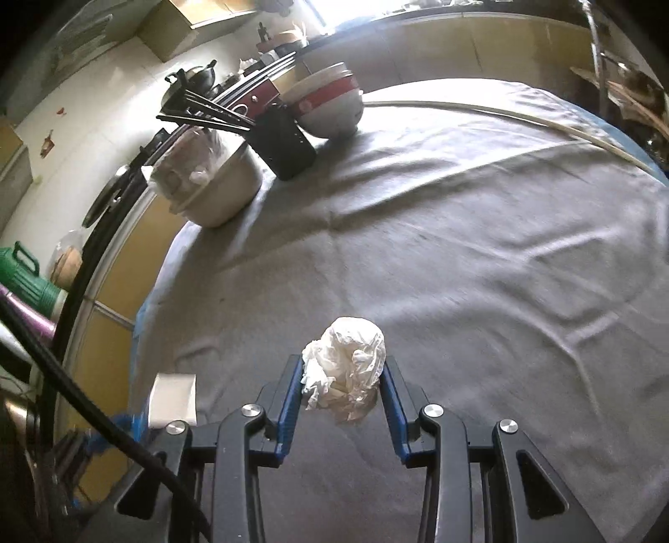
Prompt: Would the tissue wad at column 347, row 368 go between two walls 7.9cm apart? Return a boolean.
Response: true

